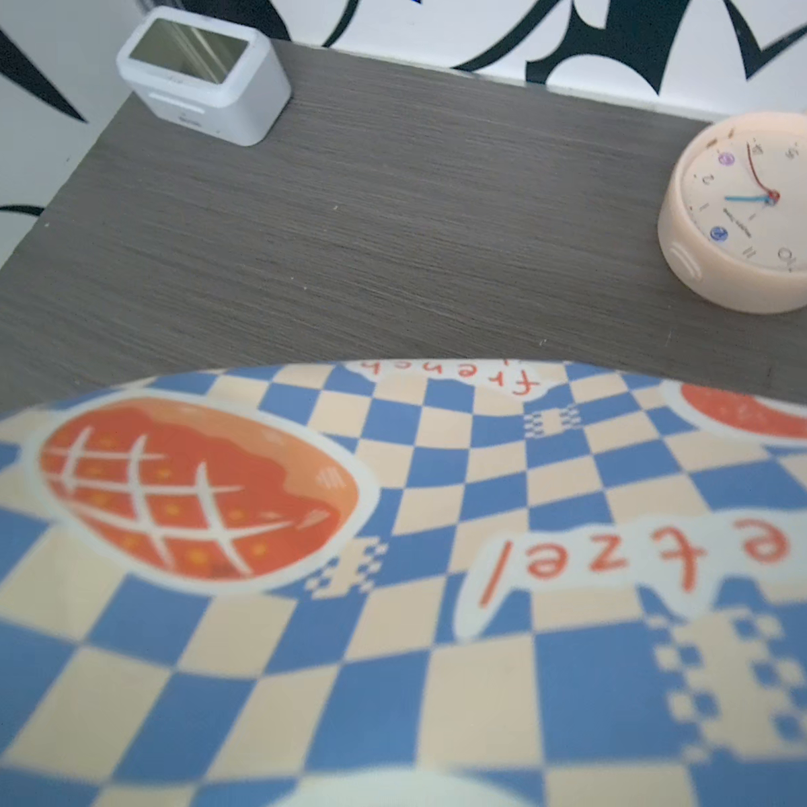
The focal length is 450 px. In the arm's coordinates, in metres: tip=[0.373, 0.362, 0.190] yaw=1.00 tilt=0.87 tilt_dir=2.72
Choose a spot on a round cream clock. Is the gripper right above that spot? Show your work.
Round cream clock: at (770, 209)
Going straight down, the gripper lands at: (506, 627)
Error right in the picture ≈ 0.181 m
Error up in the picture ≈ 0.228 m
Picture right, in the arm's axes = (cos(yaw), sin(yaw)) = (cos(1.00), sin(1.00)) = (0.540, 0.841)
Picture up, in the arm's axes = (-sin(yaw), cos(yaw)) = (-0.841, 0.540)
Move = error right * picture right + error up * picture up = 0.181 * (0.540, 0.841) + 0.228 * (-0.841, 0.540) = (-0.094, 0.275) m
Target = tip + move = (0.373, 0.362) + (-0.094, 0.275) = (0.279, 0.637) m
Length of the move = sqrt((-0.094)^2 + 0.275^2) = 0.291 m
Lined up (within 0.02 m)? 0.291 >= 0.02, so no
